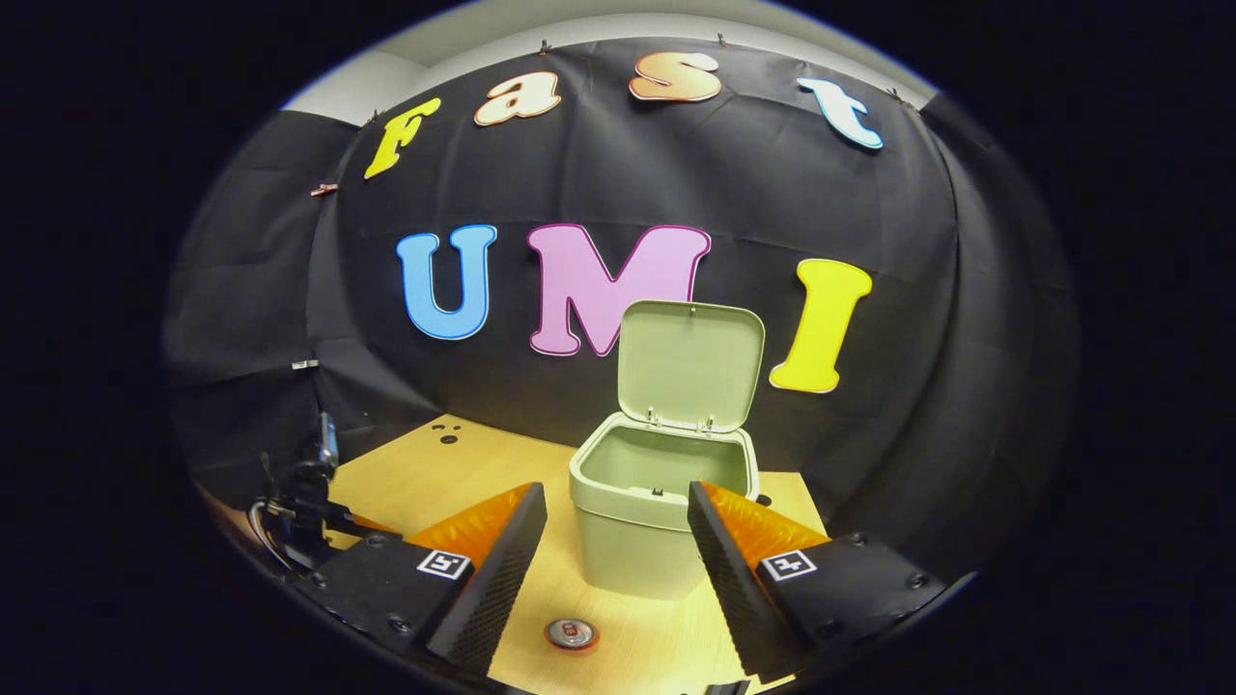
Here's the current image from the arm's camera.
how wide would u say the lid seen at (688, 341) is
(A) 129.2 cm
(B) 35.6 cm
(C) 67.9 cm
(D) 18.7 cm
(D)
Tell me the distance from the viewpoint to the lid seen at (688, 341).
(A) 38.5 cm
(B) 21.6 cm
(A)
The pale green plastic desktop bin — depth?
(A) 24.7 cm
(B) 42.5 cm
(B)
